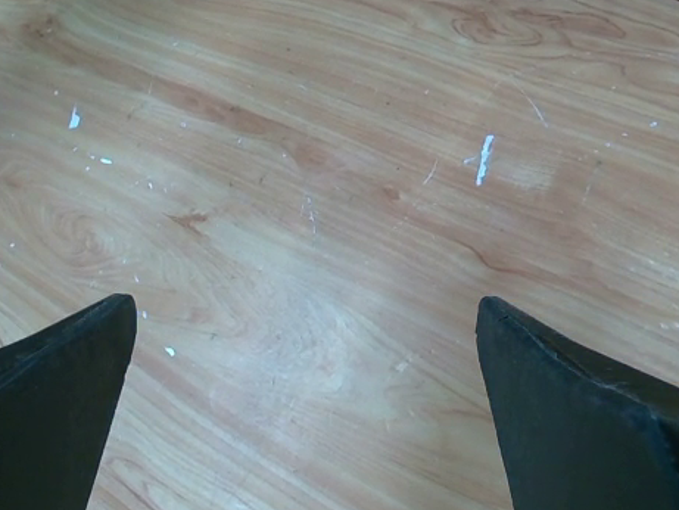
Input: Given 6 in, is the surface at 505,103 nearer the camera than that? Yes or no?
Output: No.
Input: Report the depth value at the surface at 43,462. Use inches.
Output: 4.0
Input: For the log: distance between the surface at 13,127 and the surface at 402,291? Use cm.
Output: 28.0
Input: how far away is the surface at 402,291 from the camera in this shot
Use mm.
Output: 273
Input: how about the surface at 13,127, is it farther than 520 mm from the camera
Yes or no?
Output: No.
